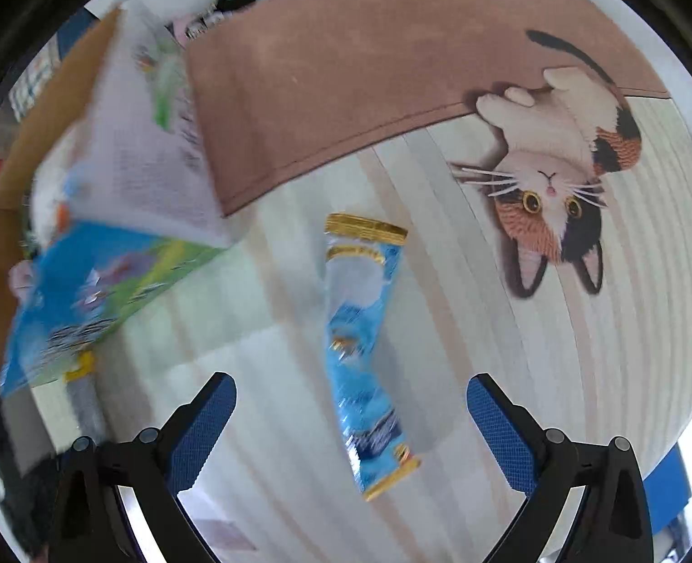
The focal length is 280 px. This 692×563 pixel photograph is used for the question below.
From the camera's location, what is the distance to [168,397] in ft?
0.582

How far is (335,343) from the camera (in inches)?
5.50

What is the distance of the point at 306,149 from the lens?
0.548ft

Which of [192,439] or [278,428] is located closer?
[192,439]

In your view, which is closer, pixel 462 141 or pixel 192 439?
pixel 192 439

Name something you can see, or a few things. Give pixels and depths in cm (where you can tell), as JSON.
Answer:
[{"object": "pale striped mat", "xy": [556, 373], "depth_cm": 14.7}, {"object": "cardboard box", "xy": [44, 137]}, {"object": "blue packet", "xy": [362, 350], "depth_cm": 14.3}]

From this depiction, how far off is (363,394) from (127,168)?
0.155m

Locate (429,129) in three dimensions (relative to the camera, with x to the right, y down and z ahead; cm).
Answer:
(5.4, -10.1, 15.9)

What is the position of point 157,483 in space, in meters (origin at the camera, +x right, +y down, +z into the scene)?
(-0.045, 0.047, 0.042)

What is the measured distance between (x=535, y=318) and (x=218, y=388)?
0.181m

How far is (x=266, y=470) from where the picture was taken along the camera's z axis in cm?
16.7

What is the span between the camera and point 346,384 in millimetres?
141

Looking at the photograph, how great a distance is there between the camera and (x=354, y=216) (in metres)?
0.151

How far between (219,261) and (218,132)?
101 millimetres

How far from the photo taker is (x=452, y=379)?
6.12 inches

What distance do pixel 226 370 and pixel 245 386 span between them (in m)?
0.017

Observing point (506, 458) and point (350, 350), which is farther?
point (350, 350)

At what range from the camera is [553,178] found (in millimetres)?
149
